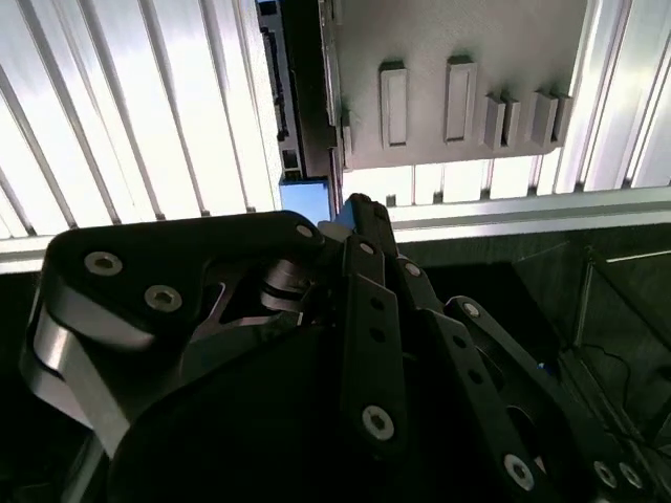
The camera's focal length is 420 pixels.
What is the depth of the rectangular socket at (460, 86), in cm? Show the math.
Real span ≈ 5.7 cm
Edge pixels: (459, 141), (462, 57)
Apparent span = √((462 − 459)² + (141 − 57)²) = 84 px
Distance from the camera = focal length × real span ÷ apparent span = 420 × 5.7 ÷ 84 = 28.5 cm
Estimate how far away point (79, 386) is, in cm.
7.4
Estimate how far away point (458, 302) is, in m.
0.119
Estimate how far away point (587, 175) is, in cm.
33.9
